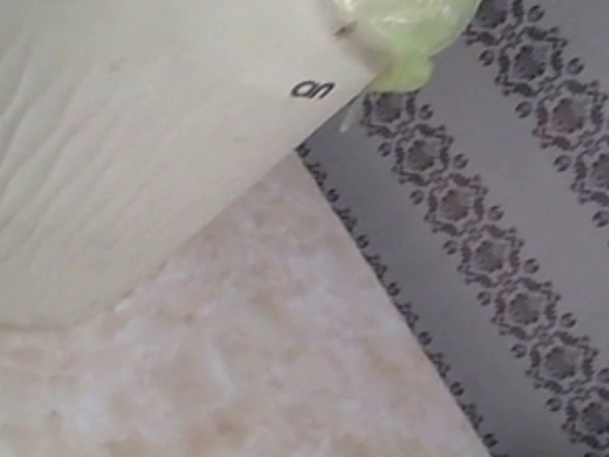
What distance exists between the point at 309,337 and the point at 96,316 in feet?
0.631

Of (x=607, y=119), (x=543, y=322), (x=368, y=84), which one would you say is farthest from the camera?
(x=543, y=322)

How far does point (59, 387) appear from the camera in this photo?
462 mm

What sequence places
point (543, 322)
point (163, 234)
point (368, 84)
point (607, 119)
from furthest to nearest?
point (543, 322) → point (607, 119) → point (163, 234) → point (368, 84)

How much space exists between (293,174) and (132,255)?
1.162 feet

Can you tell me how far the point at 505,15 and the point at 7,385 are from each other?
0.543m

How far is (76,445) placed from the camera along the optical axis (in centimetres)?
44.5

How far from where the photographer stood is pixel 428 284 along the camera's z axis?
0.827m

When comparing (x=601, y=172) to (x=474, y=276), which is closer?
(x=601, y=172)

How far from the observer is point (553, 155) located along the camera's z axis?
29.37 inches

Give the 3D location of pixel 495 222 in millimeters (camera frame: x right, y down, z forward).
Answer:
(178, -4, 782)

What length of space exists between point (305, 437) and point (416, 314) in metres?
0.291

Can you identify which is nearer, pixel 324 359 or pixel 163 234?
pixel 163 234

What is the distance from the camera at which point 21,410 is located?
43.7cm

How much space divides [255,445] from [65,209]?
229 mm

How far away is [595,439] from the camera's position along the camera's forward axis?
0.742 meters

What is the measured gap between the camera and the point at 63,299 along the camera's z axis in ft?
1.483

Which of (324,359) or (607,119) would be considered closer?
(324,359)

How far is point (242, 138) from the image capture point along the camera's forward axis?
14.70 inches

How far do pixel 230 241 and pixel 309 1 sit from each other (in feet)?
1.183

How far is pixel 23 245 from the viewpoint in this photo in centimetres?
40.3

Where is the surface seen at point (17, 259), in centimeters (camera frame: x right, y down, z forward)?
(-14.5, 1.6, 41.1)

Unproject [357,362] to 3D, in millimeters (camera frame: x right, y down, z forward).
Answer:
(44, 111, 672)
